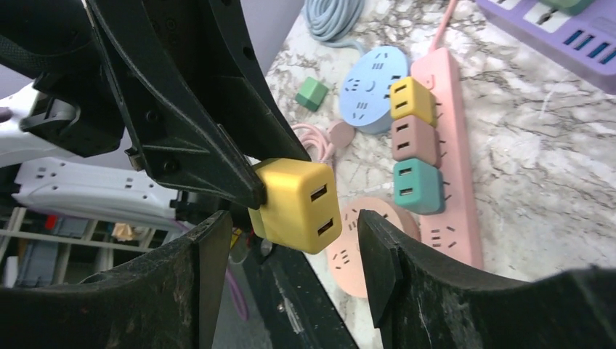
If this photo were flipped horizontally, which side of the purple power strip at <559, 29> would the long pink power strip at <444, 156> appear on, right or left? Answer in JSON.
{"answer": "right"}
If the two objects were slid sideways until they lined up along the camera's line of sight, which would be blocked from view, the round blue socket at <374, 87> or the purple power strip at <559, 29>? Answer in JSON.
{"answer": "the round blue socket"}
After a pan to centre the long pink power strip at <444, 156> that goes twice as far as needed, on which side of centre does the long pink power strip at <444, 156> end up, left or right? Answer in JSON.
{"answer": "left"}
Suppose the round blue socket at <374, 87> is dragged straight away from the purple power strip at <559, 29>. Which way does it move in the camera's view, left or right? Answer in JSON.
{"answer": "left"}
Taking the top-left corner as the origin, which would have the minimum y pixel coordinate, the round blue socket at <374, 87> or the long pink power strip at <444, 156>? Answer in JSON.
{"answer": "the round blue socket"}
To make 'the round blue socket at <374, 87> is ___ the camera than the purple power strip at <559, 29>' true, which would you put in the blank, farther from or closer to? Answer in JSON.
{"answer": "farther from"}
